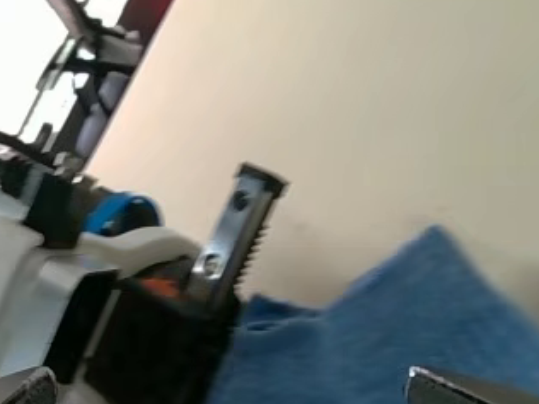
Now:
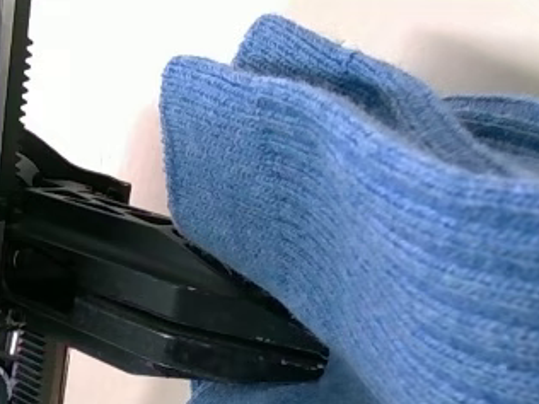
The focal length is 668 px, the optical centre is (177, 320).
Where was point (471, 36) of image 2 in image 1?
out of view
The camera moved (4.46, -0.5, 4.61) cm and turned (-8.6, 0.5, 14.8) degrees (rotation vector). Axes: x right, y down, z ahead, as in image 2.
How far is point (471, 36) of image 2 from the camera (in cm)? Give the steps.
Same point in image 1: out of view, so can't triangulate
Depth by eye ≈ 11.0 cm
